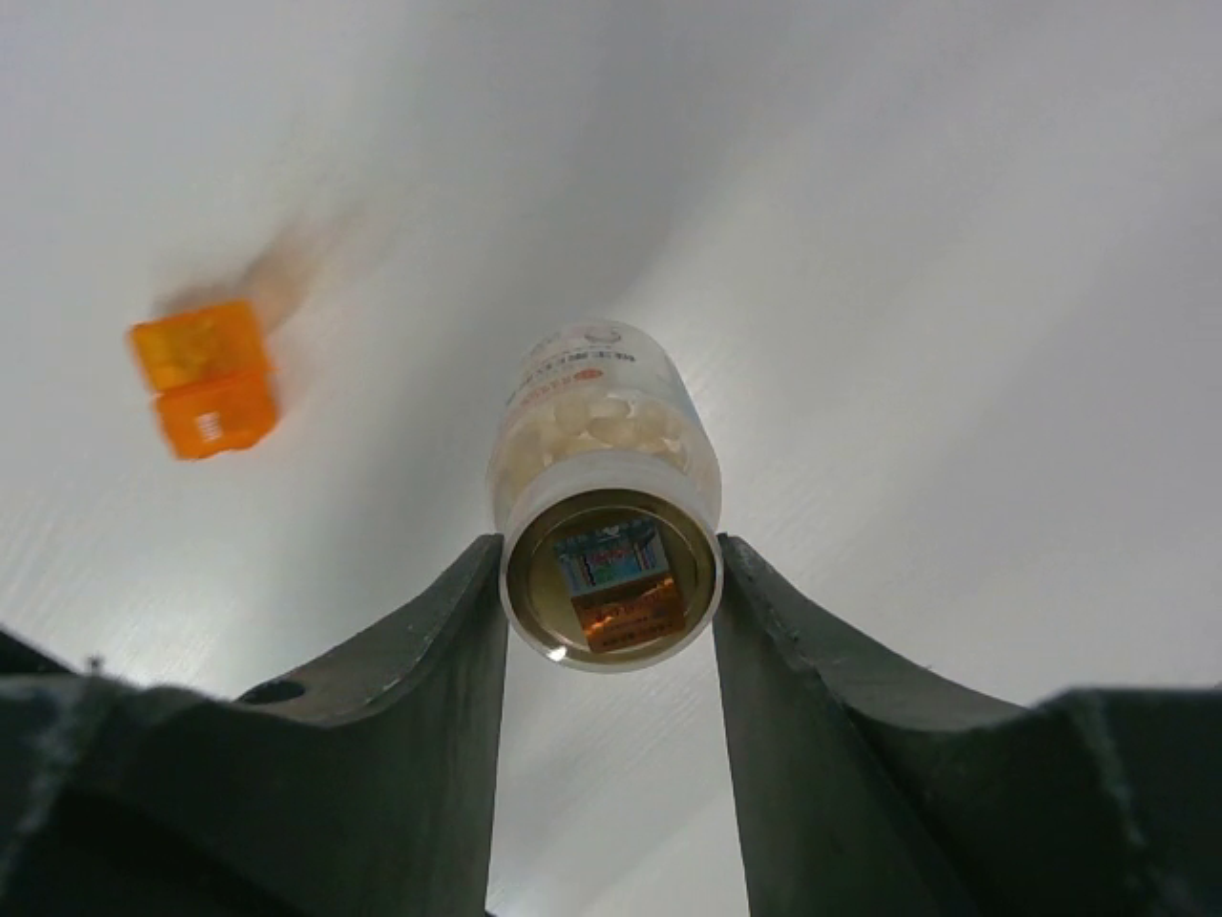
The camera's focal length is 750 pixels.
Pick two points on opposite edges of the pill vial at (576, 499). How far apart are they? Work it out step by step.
Actual size ≈ 4.8 cm
Endpoints: (494, 509), (720, 482)
Size in the image = √((720 − 494)² + (509 − 482)²) = 228 px
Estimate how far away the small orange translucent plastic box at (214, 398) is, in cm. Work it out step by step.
Actual size ≈ 5.6 cm
Endpoints: (189, 312), (230, 448)
Size in the image = √((230 − 189)² + (448 − 312)²) = 142 px
Distance from the camera = focal length × actual size / size in the image = 750 × 5.6 / 142 = 29.6 cm
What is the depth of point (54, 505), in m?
0.339
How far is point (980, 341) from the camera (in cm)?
32.0
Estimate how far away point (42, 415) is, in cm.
32.5
